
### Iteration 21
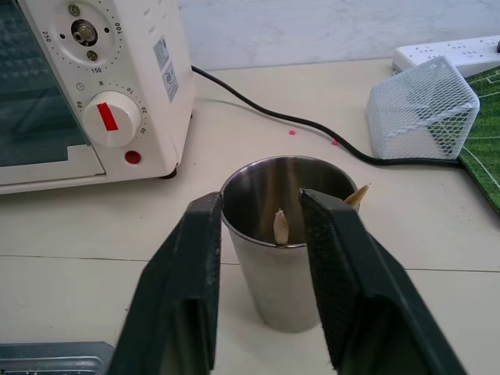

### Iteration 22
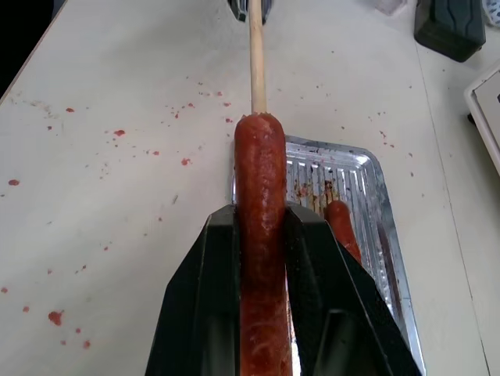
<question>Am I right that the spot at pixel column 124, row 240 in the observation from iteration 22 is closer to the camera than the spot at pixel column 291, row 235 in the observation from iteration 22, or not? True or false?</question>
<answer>false</answer>
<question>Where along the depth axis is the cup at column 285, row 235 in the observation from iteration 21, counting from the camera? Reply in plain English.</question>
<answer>Somewhere near 0.174 metres.</answer>
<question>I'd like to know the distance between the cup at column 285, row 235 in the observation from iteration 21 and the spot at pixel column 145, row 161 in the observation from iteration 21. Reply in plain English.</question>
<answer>roughly 0.146 metres</answer>
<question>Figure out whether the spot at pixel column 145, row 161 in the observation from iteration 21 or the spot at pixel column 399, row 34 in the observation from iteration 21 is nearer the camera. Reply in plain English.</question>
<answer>Looks like the spot at pixel column 145, row 161 in the observation from iteration 21.</answer>
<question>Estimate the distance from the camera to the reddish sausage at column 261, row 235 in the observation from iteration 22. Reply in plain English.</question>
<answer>About 0.088 metres.</answer>
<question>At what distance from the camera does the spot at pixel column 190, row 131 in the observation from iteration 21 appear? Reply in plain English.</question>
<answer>Somewhere near 0.374 metres.</answer>
